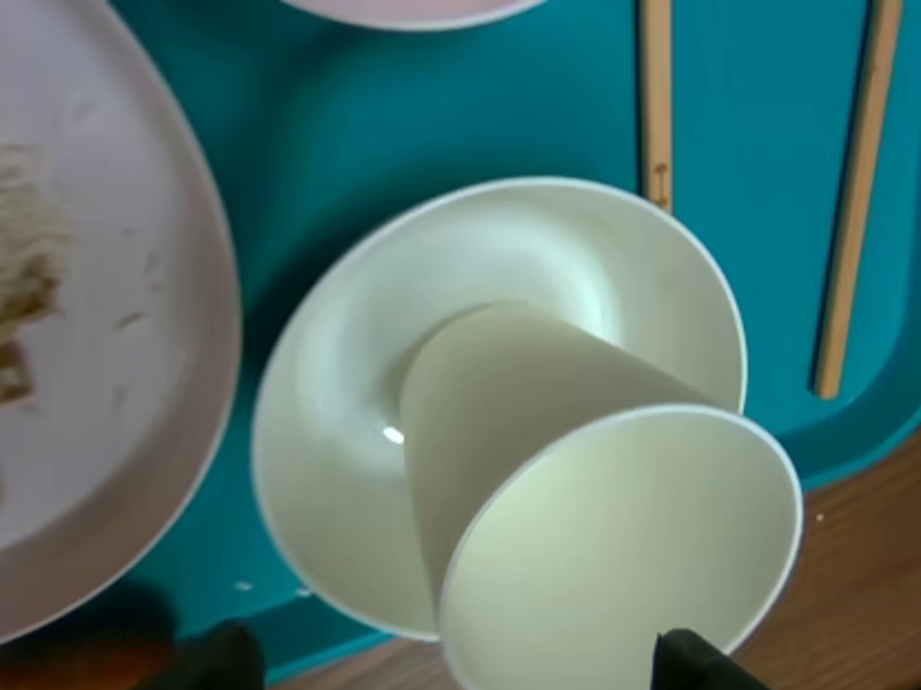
Q: does the tool need to go right to center on the round plate @ <105, 447>
Reply YES or NO.
A: NO
Q: How far do I shift left or right to line up with the teal tray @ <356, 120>?
A: Something like 24 millimetres left.
Q: Along the approach direction, how far is the teal tray past the fingertips?
A: The teal tray: 115 millimetres.
